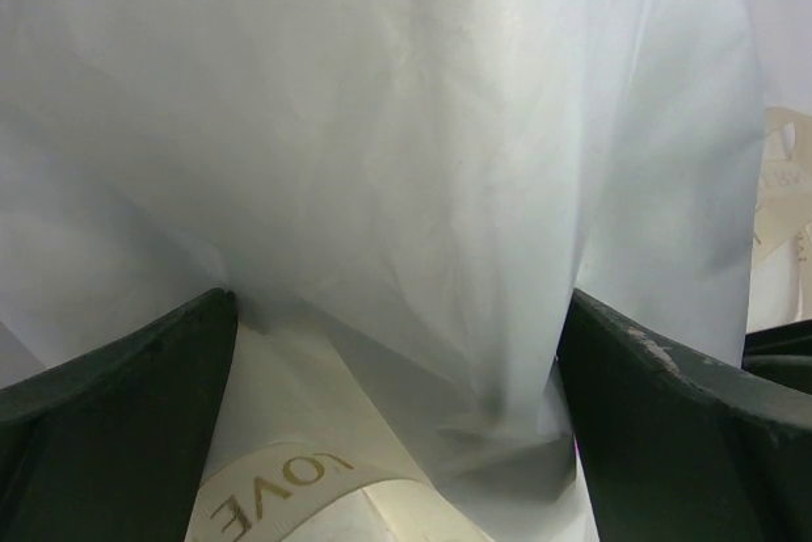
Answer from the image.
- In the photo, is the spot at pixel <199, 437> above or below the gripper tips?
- The spot at pixel <199, 437> appears below the gripper tips in the photo.
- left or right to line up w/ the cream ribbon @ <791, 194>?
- Right!
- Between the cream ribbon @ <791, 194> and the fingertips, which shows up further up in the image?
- In the image, the cream ribbon @ <791, 194> appears further up.
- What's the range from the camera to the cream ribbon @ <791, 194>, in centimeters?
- It's about 35.3 centimetres away.
